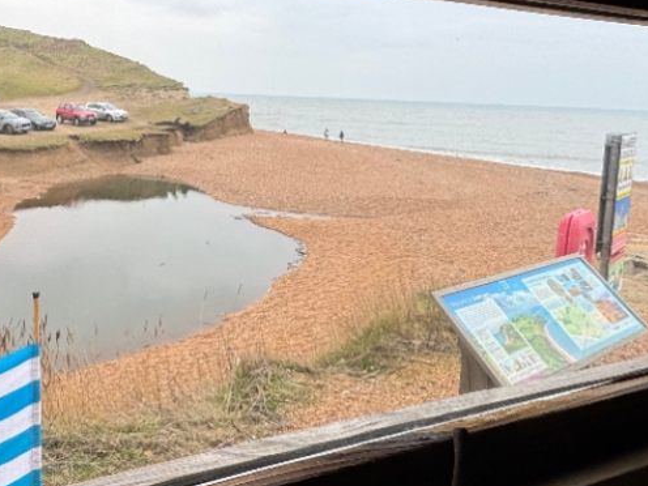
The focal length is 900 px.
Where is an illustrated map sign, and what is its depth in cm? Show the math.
Pixel: (540, 318)
Endpoints: (451, 320), (636, 315)
Size in the image = √((636 - 451)² + (320 - 315)²) = 185 px
Real size ≈ 85.0 cm
Distance from the camera = focal length × real size / size in the image = 900 × 85.0 / 185 = 413.5 cm
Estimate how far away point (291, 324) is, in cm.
335.6
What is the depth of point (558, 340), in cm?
413.4
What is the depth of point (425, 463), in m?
2.669
